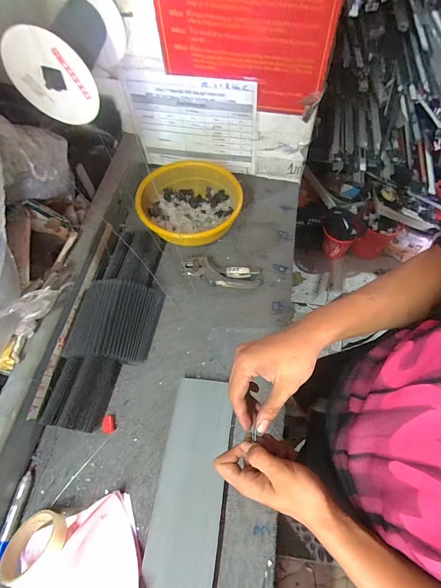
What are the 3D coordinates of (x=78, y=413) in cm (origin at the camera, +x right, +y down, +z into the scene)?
(-23.3, 20.2, 48.6)

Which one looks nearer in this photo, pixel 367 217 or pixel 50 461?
pixel 50 461

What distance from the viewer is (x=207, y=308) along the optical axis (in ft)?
2.06

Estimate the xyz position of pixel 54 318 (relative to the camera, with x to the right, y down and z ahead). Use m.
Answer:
(-0.287, 0.049, 0.539)

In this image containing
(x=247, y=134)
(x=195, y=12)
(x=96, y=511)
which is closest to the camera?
(x=96, y=511)

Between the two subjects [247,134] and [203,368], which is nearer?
[203,368]

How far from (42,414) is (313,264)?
1537mm

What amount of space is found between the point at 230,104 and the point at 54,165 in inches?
15.19

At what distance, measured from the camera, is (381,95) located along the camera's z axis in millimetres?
1352

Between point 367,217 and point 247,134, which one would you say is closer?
point 247,134

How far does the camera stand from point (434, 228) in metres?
1.51

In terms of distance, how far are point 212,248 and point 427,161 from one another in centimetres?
149.1

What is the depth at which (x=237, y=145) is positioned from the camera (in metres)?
0.78

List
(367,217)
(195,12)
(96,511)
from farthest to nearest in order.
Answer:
(367,217), (195,12), (96,511)

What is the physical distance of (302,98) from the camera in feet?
2.14

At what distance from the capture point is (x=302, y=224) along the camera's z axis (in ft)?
5.71

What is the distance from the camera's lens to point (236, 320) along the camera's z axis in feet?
2.00

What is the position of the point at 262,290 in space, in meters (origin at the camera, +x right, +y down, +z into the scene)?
(0.095, -0.001, 0.646)

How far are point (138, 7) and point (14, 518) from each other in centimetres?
88.6

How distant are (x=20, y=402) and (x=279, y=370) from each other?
1.327 ft

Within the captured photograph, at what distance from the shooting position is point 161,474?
1.437ft

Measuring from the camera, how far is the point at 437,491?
0.680ft

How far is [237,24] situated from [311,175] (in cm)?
121.0
